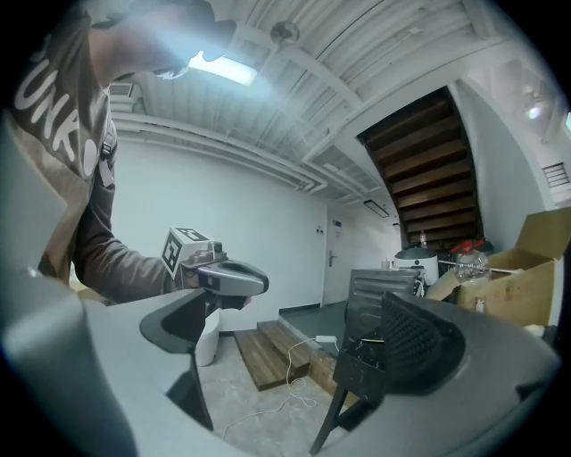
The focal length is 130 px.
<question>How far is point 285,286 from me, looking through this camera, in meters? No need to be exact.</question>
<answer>2.15 m</answer>
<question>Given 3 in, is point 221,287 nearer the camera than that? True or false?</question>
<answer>false</answer>
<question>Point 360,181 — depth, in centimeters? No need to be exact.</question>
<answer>264 cm</answer>
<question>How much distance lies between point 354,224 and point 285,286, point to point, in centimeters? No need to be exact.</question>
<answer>252 cm</answer>
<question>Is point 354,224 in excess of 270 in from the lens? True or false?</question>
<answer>false</answer>
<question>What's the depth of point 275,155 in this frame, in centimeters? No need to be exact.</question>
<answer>180 cm</answer>
